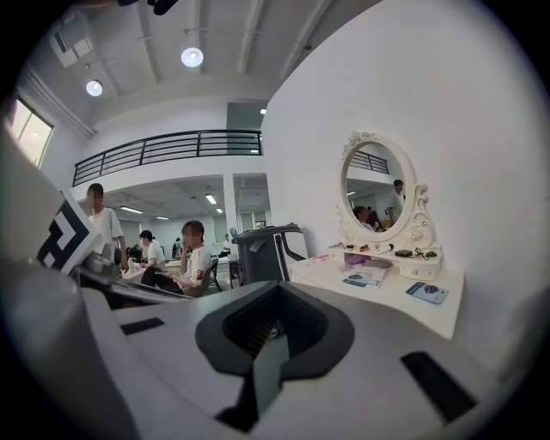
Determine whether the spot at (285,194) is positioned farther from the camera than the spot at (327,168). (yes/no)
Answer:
yes
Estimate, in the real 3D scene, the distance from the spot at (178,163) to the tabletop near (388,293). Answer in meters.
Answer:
3.46m
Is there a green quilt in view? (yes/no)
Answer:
no
